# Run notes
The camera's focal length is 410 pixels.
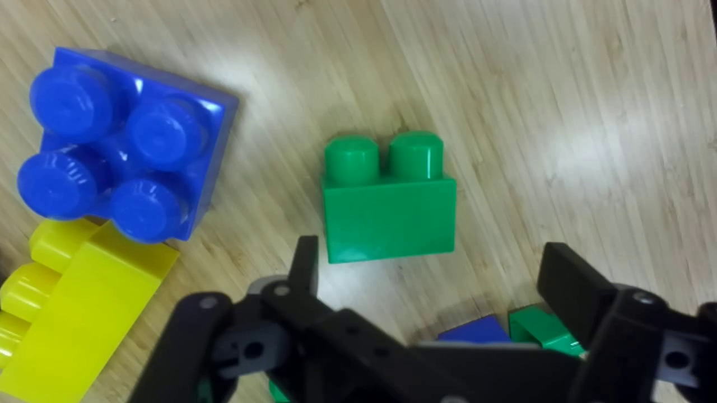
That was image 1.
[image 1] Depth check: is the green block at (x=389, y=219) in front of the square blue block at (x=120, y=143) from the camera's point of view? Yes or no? no
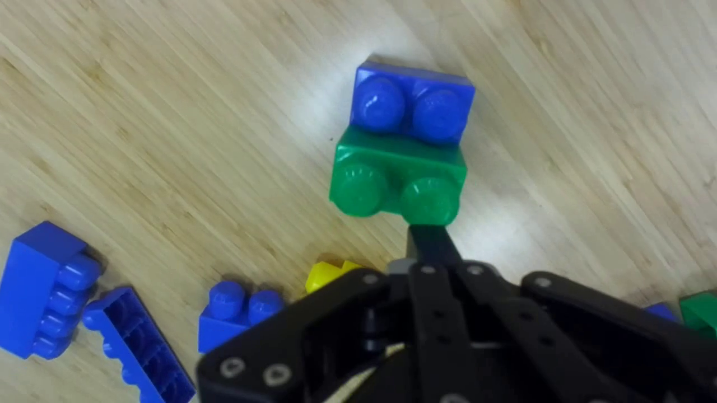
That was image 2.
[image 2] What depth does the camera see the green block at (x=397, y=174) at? 0.195 m, roughly.
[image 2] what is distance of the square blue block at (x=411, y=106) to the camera I'd estimate 0.211 m.
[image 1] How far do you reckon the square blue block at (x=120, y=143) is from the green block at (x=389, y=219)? That's roughly 0.115 m.
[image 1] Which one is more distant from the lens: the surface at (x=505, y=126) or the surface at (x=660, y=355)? That's the surface at (x=505, y=126).
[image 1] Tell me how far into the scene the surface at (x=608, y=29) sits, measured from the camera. 0.208 m from the camera.
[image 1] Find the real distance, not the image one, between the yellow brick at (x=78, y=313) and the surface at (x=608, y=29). About 0.291 m.
